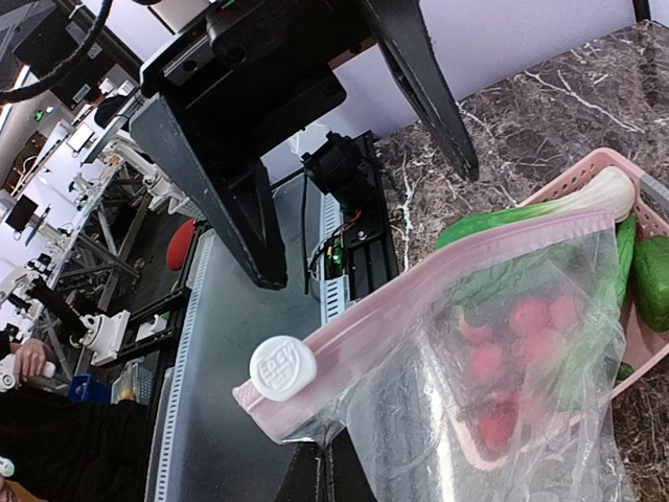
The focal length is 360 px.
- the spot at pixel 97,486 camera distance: 62 centimeters
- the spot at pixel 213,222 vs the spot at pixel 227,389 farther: the spot at pixel 227,389
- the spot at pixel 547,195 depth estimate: 33 centimeters
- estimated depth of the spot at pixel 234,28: 10 centimeters
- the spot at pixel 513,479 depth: 24 centimeters
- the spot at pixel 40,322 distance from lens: 228 centimeters
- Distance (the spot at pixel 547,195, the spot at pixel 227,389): 54 centimeters
